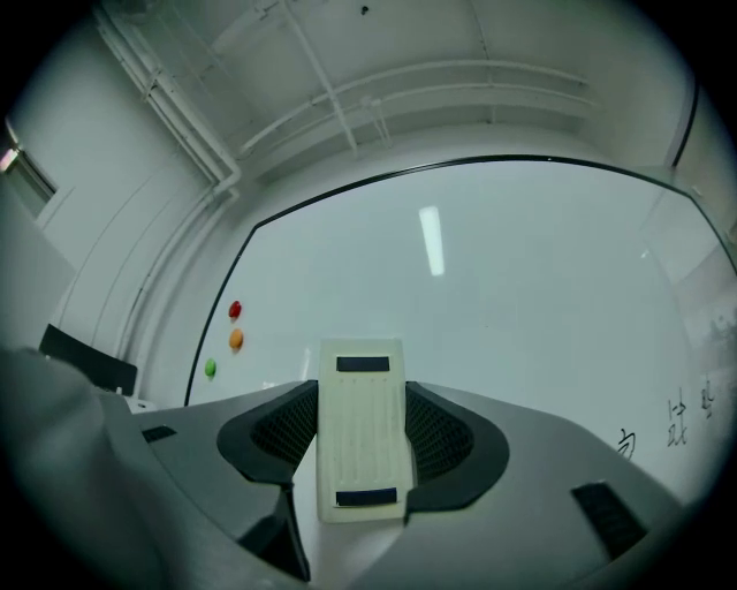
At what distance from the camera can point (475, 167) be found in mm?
194

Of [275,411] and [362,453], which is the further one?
[362,453]

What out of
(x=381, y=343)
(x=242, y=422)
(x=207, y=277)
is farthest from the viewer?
(x=207, y=277)

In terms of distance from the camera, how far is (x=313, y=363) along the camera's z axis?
15.1 centimetres

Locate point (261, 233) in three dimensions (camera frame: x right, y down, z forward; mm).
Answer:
(-241, -142, 347)

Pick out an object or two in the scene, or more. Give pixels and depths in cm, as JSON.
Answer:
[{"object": "eraser", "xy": [364, 396], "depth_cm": 9.7}]

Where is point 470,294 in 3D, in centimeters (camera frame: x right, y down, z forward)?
(8.1, -0.1, 12.6)

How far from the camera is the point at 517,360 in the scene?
3.63 inches

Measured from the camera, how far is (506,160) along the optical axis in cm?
18.0

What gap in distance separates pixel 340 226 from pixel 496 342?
0.23 metres

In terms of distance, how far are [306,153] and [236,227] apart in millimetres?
1119

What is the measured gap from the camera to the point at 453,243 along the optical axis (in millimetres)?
154

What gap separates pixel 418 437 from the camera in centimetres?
7.7

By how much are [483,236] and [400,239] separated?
0.08 metres

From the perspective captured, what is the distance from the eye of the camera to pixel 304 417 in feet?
0.27

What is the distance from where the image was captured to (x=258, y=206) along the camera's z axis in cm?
157.6

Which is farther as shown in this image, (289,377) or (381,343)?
(289,377)

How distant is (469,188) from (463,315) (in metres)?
0.17
